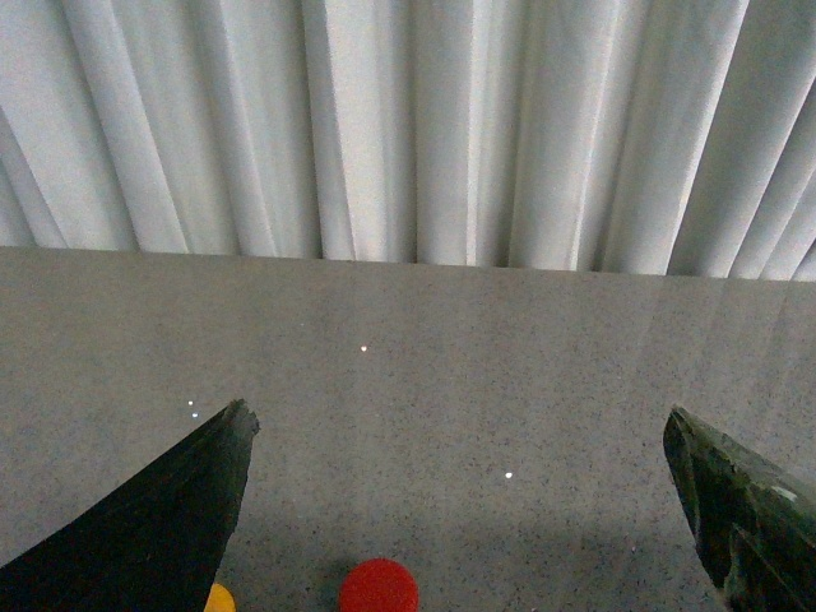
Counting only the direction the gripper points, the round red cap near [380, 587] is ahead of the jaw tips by 6.5cm.
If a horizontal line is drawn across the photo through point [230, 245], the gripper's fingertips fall below it.
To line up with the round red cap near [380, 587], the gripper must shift left.
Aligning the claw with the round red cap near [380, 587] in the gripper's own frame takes 2.2cm left and 16.3cm down.
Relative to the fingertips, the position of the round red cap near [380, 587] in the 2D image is lower.
